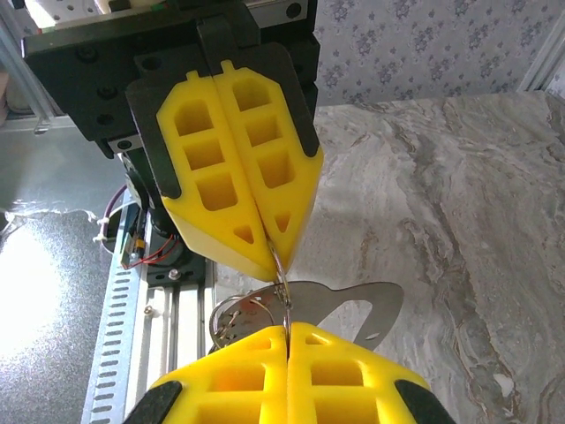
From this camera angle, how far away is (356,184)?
21.12 inches

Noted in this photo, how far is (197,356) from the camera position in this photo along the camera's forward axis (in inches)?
14.39

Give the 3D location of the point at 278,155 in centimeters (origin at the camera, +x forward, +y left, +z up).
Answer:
(10.7, 0.2, 1.8)

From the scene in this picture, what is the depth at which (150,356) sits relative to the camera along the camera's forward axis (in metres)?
0.365

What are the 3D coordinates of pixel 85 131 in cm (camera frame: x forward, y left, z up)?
(12.9, 7.5, 3.1)

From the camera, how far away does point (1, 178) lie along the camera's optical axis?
529 millimetres

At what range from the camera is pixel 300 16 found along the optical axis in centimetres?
13.7

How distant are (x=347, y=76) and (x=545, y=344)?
554mm

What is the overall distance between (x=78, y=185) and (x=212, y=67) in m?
0.508

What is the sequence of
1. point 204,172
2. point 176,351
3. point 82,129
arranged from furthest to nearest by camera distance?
point 176,351, point 82,129, point 204,172

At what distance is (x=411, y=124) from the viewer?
639mm

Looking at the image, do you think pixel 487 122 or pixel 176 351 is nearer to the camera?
pixel 176 351

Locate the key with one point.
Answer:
(287, 306)

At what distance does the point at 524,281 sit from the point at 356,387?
470 millimetres

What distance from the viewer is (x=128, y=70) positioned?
116 millimetres

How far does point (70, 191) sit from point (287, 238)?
52.5 centimetres

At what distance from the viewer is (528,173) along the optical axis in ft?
1.833

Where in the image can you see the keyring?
(231, 320)

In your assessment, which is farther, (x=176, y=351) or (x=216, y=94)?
(x=176, y=351)
